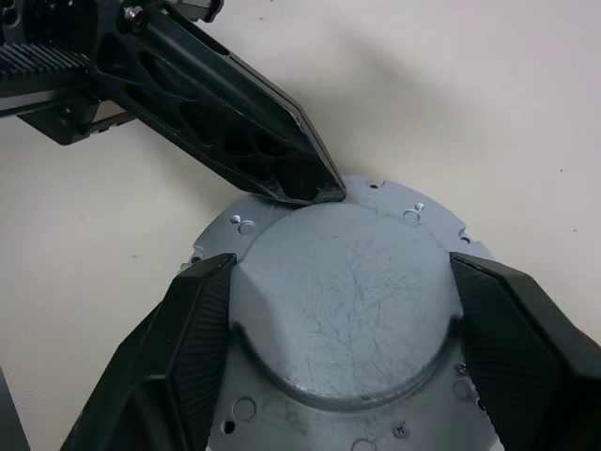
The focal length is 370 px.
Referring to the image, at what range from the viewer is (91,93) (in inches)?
3.80

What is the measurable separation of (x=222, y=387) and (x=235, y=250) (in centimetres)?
3.6

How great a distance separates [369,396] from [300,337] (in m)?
0.019

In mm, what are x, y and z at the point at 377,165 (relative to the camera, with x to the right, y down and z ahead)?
(34, -26, 158)

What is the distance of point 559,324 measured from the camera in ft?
0.206

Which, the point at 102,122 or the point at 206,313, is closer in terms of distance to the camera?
the point at 206,313

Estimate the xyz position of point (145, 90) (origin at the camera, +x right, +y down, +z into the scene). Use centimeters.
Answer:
(-3.9, -3.5, 9.4)

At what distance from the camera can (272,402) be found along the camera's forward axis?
0.262ft

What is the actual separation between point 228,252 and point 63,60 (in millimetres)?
62

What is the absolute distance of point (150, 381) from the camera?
5.7 centimetres

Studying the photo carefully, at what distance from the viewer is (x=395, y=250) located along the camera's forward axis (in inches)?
3.91

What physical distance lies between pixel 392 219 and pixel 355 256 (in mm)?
17

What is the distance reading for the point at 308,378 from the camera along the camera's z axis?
0.080 metres

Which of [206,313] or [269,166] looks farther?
[269,166]

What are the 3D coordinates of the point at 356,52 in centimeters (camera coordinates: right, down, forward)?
(3.2, -9.3, 19.8)

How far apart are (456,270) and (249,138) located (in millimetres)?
63

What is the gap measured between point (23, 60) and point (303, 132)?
6.6 centimetres

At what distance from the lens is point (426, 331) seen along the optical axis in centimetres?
8.6

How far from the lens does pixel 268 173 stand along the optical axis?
4.21 inches

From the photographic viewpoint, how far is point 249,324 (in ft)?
0.290

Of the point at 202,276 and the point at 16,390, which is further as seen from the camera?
the point at 16,390
